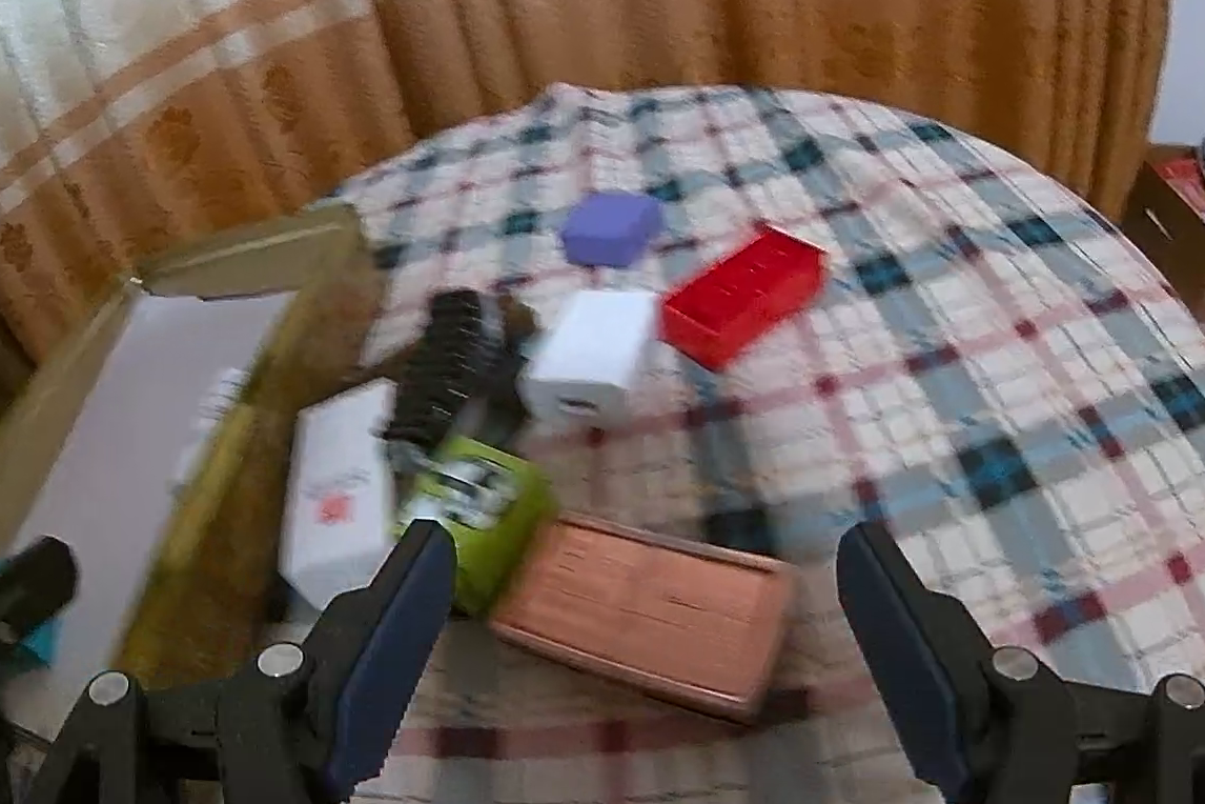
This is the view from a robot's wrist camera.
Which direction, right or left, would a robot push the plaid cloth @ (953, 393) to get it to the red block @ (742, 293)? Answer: Left.
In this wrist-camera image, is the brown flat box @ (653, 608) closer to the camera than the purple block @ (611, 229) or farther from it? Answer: Closer.
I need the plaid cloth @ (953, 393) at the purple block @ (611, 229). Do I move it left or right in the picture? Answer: Left.
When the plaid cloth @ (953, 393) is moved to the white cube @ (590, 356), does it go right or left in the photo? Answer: Left.
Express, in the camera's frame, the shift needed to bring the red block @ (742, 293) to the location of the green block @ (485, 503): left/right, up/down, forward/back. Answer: Left: 8.0 centimetres; down: 6.4 centimetres; back: 6.3 centimetres.
